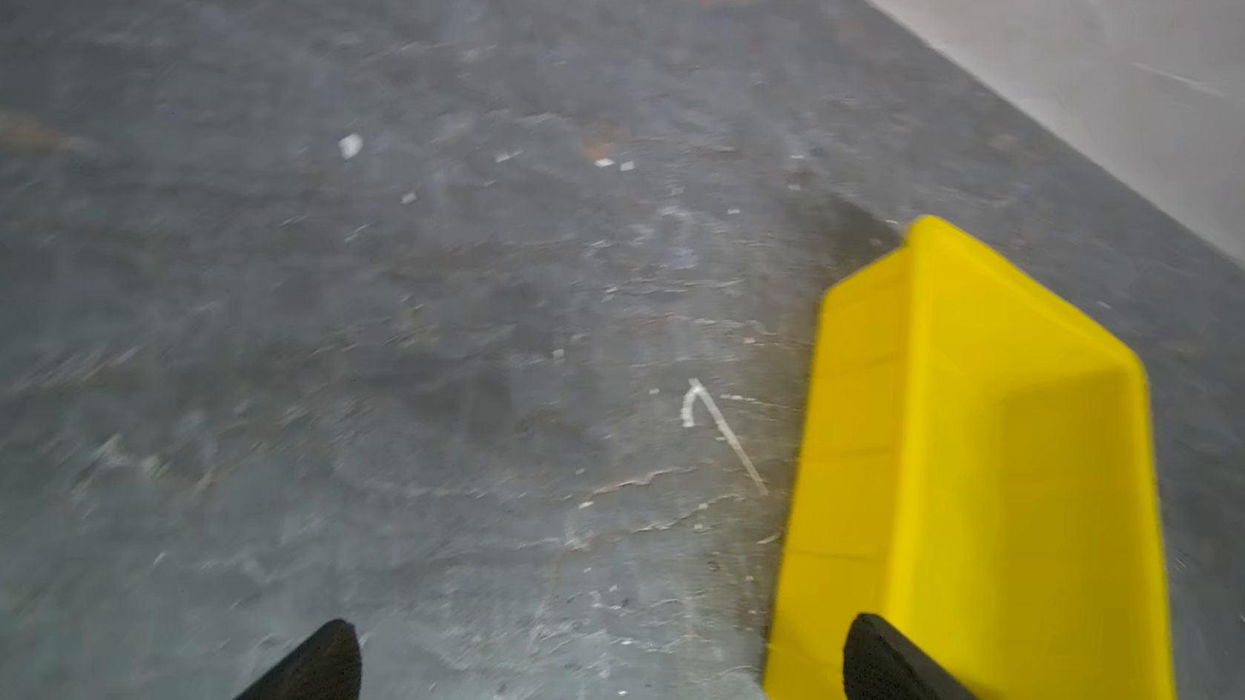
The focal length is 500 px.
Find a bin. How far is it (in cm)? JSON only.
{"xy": [973, 523], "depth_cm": 32.1}
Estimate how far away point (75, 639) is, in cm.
16.4
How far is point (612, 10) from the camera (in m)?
0.33
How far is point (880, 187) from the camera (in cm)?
38.1
